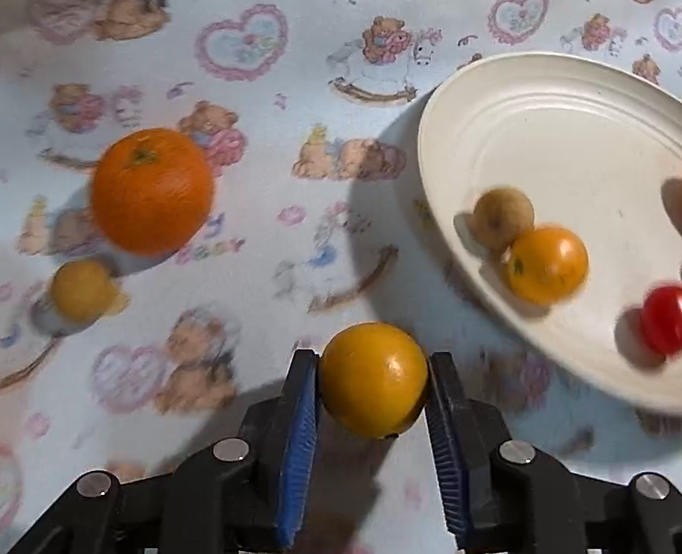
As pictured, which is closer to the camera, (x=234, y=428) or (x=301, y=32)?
(x=234, y=428)

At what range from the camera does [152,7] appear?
0.437ft

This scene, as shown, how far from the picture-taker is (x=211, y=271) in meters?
0.167

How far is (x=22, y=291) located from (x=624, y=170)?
282 millimetres

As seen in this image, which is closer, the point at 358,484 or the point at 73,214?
the point at 358,484

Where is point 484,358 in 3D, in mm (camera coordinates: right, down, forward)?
(48, 28, 149)

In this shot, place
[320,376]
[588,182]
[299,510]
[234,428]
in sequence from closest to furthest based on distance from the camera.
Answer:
[299,510], [320,376], [234,428], [588,182]

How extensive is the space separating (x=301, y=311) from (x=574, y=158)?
14.4 centimetres

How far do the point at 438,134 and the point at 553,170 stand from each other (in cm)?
5.8

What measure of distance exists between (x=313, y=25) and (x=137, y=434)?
0.162m

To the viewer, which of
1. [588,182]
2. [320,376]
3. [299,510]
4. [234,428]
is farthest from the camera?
[588,182]

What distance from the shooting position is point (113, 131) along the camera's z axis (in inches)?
6.58

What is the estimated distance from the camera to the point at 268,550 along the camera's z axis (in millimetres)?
70

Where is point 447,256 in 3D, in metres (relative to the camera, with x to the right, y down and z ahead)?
(0.041, -0.008, 0.171)

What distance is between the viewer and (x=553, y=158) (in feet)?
0.622

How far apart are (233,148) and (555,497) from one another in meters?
0.177

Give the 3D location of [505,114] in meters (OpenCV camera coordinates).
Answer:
(0.078, -0.077, 0.198)

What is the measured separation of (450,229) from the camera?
0.155 m

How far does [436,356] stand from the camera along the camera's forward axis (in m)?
0.116

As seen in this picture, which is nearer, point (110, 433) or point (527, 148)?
point (110, 433)

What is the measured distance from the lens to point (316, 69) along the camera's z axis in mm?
180

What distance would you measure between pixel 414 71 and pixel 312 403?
15.9cm

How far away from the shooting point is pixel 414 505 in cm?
12.3
